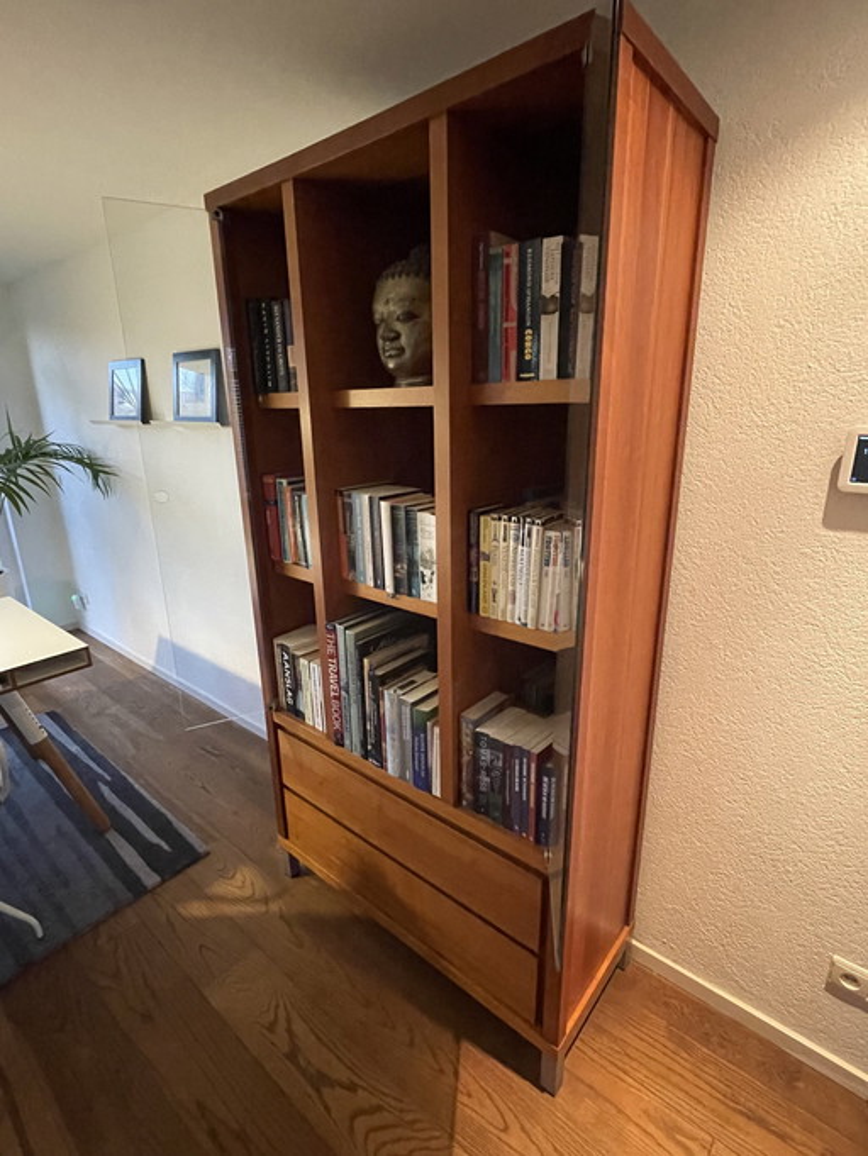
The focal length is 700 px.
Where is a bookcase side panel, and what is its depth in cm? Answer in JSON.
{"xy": [628, 502], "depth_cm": 121.5}
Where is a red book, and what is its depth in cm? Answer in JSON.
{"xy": [511, 312], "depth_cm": 118.5}
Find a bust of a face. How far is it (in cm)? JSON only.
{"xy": [404, 326], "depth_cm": 137.2}
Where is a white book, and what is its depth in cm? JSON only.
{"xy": [550, 305], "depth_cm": 114.1}
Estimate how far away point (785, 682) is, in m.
1.353
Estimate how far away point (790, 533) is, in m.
1.281
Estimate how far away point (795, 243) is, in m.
1.175
